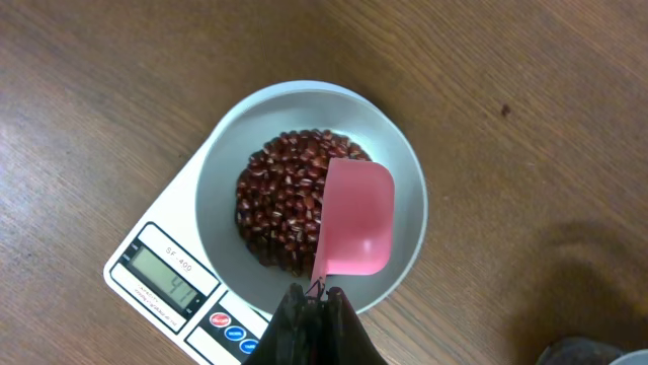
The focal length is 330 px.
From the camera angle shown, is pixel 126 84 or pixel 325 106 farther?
pixel 126 84

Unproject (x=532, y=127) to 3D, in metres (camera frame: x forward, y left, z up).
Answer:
(0.256, -0.165, 0.043)

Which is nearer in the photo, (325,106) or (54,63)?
(325,106)

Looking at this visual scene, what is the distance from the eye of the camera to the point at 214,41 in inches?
10.03

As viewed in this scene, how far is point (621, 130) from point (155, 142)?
0.365 metres

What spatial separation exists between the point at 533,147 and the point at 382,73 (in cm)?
13.2

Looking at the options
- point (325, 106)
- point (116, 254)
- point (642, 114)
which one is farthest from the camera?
point (642, 114)

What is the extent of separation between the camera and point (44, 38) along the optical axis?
254 millimetres

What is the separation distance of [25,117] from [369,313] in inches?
12.11

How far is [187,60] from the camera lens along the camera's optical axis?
0.254m

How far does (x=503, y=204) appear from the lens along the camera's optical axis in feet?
0.837

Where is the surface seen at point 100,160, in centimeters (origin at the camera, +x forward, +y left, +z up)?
(25.3, 17.1, 1.7)

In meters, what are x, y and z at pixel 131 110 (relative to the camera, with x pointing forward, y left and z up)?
(0.254, 0.148, 0.056)

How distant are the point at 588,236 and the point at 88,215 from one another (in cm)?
39.2

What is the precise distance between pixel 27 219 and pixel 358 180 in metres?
0.277

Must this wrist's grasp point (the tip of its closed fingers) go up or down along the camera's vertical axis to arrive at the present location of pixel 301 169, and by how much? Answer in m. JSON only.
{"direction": "up", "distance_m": 0.042}

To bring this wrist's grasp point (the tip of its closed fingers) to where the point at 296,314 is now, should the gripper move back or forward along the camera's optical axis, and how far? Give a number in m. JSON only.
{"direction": "back", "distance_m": 0.022}

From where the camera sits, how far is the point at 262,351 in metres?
0.061

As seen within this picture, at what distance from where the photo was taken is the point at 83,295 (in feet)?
0.831

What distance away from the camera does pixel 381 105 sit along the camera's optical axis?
10.04 inches

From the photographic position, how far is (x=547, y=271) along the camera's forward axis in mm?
255

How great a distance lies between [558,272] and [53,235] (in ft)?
1.299

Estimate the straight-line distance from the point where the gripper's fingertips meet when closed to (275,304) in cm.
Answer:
9.3

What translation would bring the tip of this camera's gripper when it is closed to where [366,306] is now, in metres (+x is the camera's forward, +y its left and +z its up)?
(0.073, -0.023, -0.029)

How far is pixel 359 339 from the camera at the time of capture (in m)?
0.065

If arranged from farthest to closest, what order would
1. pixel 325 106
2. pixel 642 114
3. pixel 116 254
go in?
1. pixel 642 114
2. pixel 116 254
3. pixel 325 106

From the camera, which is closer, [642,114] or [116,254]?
[116,254]
